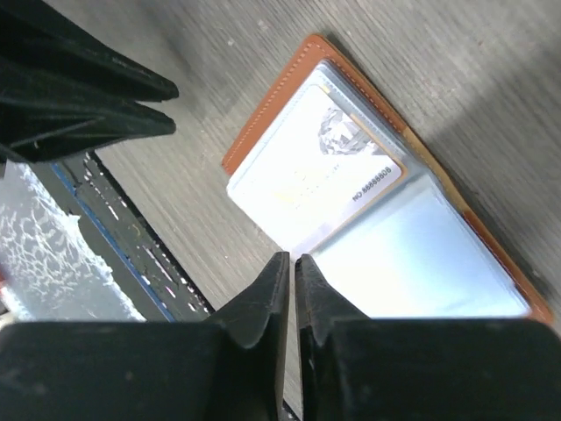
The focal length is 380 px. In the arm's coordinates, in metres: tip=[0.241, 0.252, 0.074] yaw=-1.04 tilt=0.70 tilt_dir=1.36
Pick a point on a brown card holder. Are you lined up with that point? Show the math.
Brown card holder: pixel (316, 50)
Where the gripper would land if it went straight down: (342, 217)
Error right in the image ≈ -0.016 m
Error up in the image ≈ 0.075 m
Image right, in the arm's axes = (cos(yaw), sin(yaw)) = (cos(-1.04), sin(-1.04)) = (0.506, -0.862)
Image up, in the arm's axes = (-sin(yaw), cos(yaw)) = (0.862, 0.506)
Move = error right * image right + error up * image up = -0.016 * (0.506, -0.862) + 0.075 * (0.862, 0.506) = (0.057, 0.052) m
Target = tip + move = (0.241, 0.252) + (0.057, 0.052) = (0.298, 0.304) m
Length of the move = sqrt(0.057^2 + 0.052^2) = 0.077 m
Lined up (within 0.02 m)? 0.077 >= 0.02, so no
